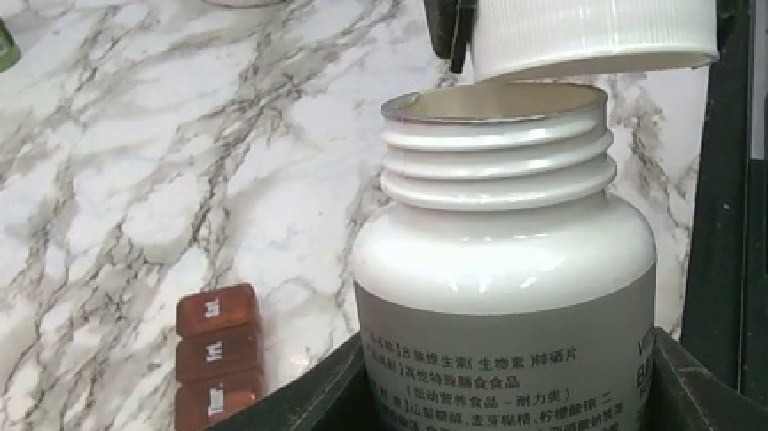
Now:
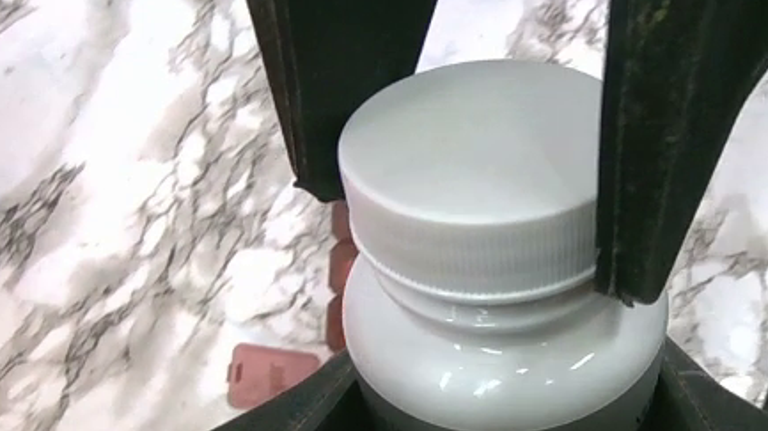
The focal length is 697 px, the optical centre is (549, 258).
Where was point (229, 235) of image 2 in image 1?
out of view
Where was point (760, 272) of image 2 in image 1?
hidden
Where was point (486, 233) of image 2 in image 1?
moved
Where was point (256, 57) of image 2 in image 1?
[93, 278]
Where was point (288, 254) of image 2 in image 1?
out of view
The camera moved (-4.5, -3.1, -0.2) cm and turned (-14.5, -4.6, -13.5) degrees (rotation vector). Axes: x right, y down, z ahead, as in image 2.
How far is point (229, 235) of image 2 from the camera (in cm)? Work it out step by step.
Match in image 1: out of view, so can't triangulate
Estimated depth ≈ 35.9 cm
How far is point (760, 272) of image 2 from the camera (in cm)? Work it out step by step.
Match in image 1: hidden, so can't triangulate
Estimated depth ≈ 38.2 cm
